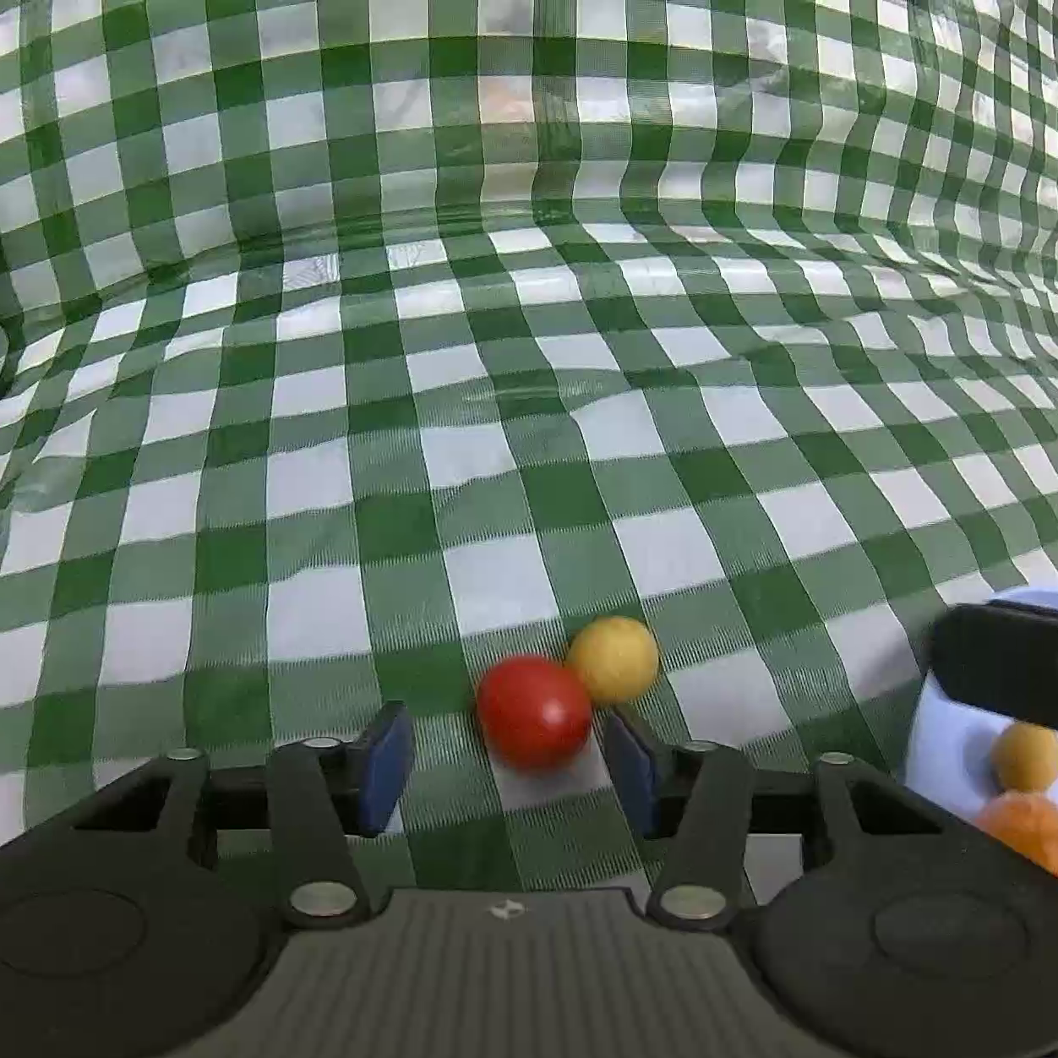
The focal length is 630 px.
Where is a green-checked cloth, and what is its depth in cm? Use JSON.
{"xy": [445, 423], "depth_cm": 25.4}
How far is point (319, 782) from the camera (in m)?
0.087
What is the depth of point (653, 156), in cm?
34.9
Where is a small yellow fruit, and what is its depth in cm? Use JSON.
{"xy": [1028, 757], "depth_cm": 14.8}
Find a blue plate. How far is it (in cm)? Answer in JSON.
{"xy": [927, 753], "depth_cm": 15.9}
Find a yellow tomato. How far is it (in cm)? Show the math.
Pixel: (614, 660)
Edge pixels: (590, 624), (643, 696)
Apparent size = √((643 - 590)² + (696 - 624)²) = 89 px
Physical size ≈ 2.7 cm
Distance = focal length · physical size / apparent size = 630 · 2.7 / 89 = 19.1 cm
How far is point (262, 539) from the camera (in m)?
0.216
